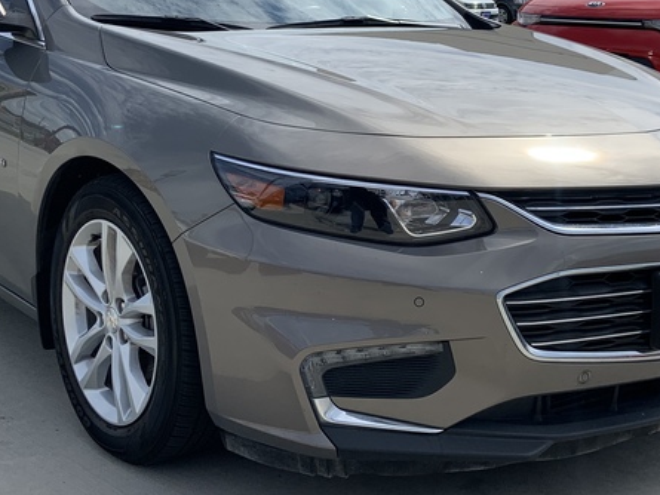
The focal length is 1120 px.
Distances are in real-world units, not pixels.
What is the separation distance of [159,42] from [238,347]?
3.10 feet

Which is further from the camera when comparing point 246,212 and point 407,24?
point 407,24

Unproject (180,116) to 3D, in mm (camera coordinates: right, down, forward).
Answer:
(-373, -327, 2770)

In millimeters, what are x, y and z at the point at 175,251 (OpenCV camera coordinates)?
(-372, 8, 2708)

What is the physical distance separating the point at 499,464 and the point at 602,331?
0.39 m

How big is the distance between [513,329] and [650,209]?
484 mm

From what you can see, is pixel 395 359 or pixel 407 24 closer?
pixel 395 359

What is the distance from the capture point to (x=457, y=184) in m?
2.50

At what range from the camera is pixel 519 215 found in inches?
99.0

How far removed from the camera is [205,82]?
112 inches

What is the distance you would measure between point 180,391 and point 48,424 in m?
0.77

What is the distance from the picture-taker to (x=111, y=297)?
3024 millimetres

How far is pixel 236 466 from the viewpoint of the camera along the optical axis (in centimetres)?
309

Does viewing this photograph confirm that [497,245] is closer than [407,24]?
Yes

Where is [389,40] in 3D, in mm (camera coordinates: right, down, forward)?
(187, -654, 3497)

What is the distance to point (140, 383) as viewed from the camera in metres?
2.96

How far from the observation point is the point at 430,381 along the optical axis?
8.31 feet

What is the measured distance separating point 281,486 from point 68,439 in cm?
68

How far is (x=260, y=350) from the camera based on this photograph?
258 cm

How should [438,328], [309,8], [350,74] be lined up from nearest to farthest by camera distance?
[438,328] → [350,74] → [309,8]

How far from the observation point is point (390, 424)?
256cm

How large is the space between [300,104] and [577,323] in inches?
32.7

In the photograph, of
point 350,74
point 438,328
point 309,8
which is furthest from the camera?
point 309,8
